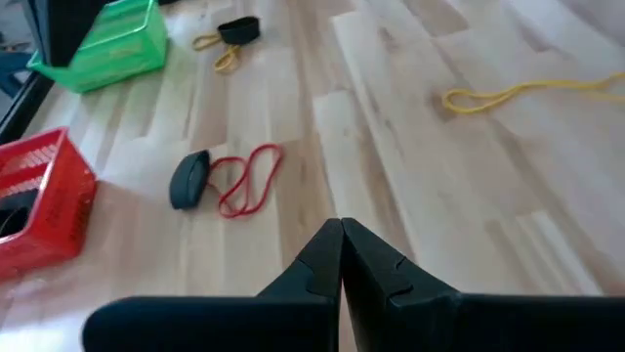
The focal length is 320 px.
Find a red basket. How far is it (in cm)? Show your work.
Location: (65, 194)
Edge pixels: (48, 132), (48, 264)
Apparent span = 264 - 132 = 132 px
Physical span: about 11.5 cm
Distance from the camera = focal length * physical span / apparent span = 320 * 11.5 / 132 = 27.9 cm
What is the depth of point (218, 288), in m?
0.218
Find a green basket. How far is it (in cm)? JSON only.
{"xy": [122, 50], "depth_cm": 37.8}
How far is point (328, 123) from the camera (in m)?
0.287
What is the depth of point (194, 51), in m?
0.420
